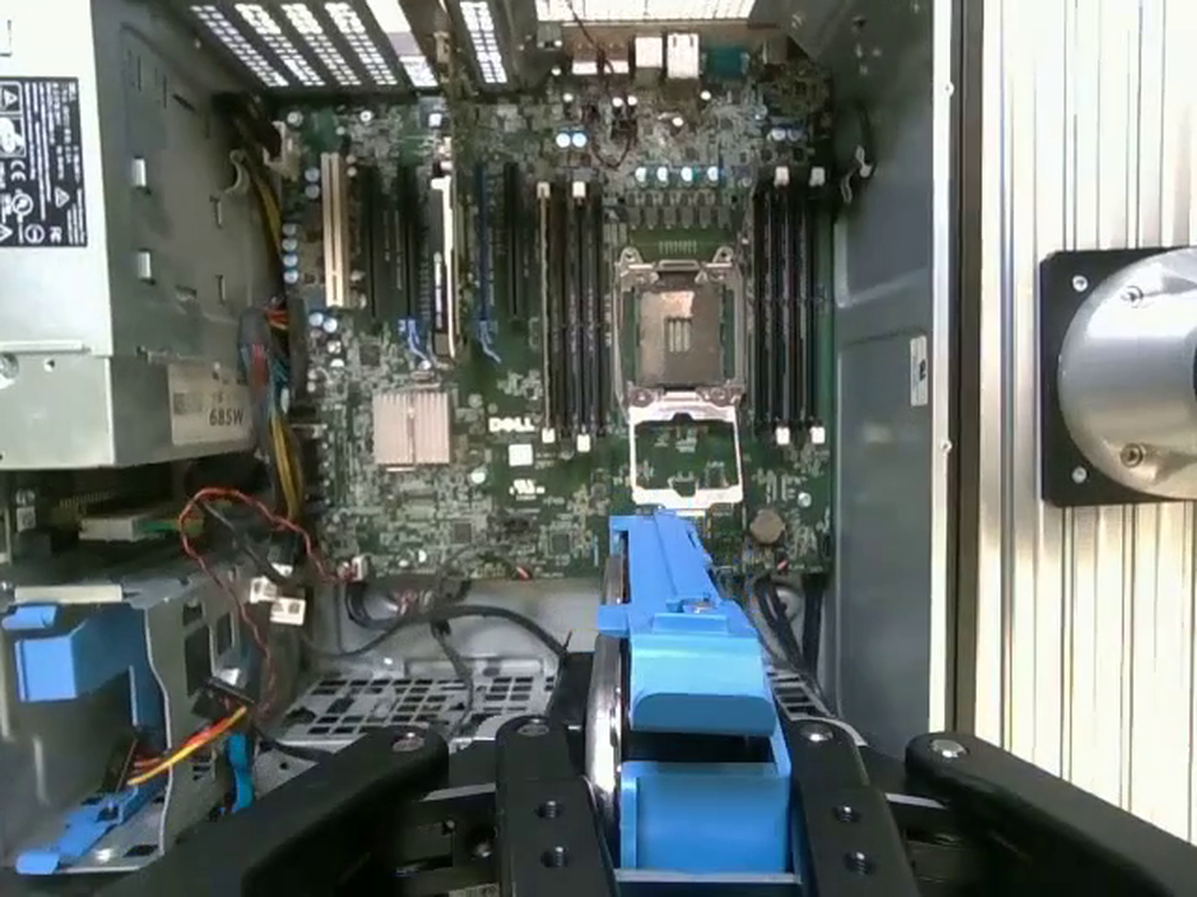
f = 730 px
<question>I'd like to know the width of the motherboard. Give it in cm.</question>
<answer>31.5 centimetres</answer>
